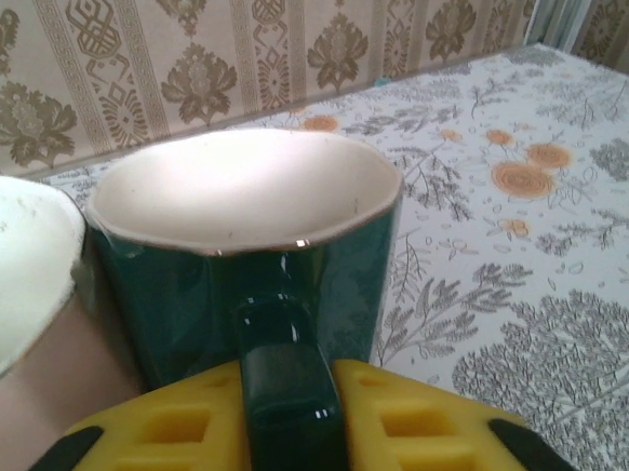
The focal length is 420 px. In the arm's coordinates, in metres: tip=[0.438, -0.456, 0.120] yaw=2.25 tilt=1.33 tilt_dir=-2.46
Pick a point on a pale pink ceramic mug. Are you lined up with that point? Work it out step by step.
Pale pink ceramic mug: pixel (31, 358)
Going straight down, the gripper lands at: (294, 378)
Gap right in the image ≈ -0.056 m
Gap up in the image ≈ 0.000 m
Image right, in the arm's axes = (cos(yaw), sin(yaw)) = (cos(2.25), sin(2.25)) = (-0.628, 0.778)
Image up, in the arm's axes = (-sin(yaw), cos(yaw)) = (-0.778, -0.628)
Move = gap right · image right + gap up · image up = -0.056 · (-0.628, 0.778) + 0.000 · (-0.778, -0.628) = (0.035, -0.044) m
New position = tip + move = (0.438, -0.456) + (0.035, -0.044) = (0.473, -0.500) m
Length of the move = √(0.035² + (-0.044)²) = 0.056 m
Lined up (within 0.02 m)? 0.056 ≥ 0.02, so no
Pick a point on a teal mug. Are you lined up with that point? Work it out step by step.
Teal mug: pixel (277, 213)
Going straight down, the gripper lands at: (294, 378)
Gap right in the image ≈ -0.005 m
Gap up in the image ≈ 0.059 m
Image right, in the arm's axes = (cos(yaw), sin(yaw)) = (cos(2.25), sin(2.25)) = (-0.628, 0.778)
Image up, in the arm's axes = (-sin(yaw), cos(yaw)) = (-0.778, -0.628)
Move = gap right · image right + gap up · image up = -0.005 · (-0.628, 0.778) + 0.059 · (-0.778, -0.628) = (-0.043, -0.041) m
New position = tip + move = (0.438, -0.456) + (-0.043, -0.041) = (0.395, -0.497) m
Length of the move = √((-0.043)² + (-0.041)²) = 0.059 m
Lined up (within 0.02 m)? 0.059 ≥ 0.02, so no
